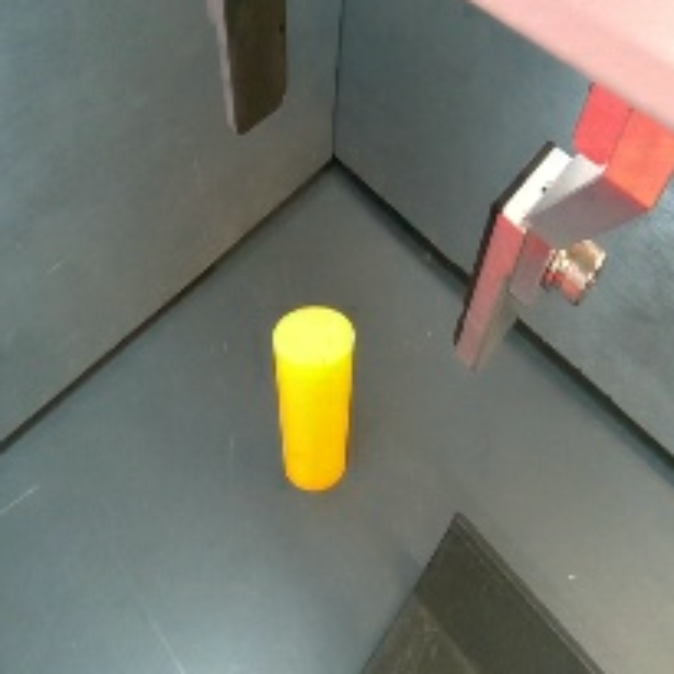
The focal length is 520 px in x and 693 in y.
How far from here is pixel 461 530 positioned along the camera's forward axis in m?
0.251

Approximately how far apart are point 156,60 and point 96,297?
0.121m

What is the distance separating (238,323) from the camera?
34.4 centimetres

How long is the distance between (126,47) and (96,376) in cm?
15.7

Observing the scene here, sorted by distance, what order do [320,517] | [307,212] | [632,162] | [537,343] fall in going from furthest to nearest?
[307,212] → [537,343] → [320,517] → [632,162]

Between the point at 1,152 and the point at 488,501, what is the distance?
0.313 metres

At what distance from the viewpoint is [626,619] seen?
269mm

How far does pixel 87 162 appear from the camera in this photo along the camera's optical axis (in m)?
0.307

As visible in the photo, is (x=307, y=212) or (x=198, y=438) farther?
(x=307, y=212)

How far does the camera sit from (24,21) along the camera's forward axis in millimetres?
282

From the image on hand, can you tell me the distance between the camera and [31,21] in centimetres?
28.4

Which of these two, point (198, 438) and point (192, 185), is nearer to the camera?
point (198, 438)

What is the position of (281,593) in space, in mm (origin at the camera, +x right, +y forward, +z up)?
(-29, 271, -100)

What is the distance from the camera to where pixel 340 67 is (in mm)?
402

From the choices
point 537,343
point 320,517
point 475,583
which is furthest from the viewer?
point 537,343

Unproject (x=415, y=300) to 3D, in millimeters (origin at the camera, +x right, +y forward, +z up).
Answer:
(54, 356, 19)

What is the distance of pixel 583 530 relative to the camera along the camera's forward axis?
28.9 cm

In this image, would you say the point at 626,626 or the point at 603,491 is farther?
the point at 603,491

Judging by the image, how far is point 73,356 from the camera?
312 mm

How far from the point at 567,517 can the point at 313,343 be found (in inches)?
6.82

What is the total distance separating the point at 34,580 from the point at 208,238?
18.5 centimetres

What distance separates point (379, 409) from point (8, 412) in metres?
0.220

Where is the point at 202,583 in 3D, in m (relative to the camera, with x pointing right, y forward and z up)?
(-0.071, 0.272, -0.097)
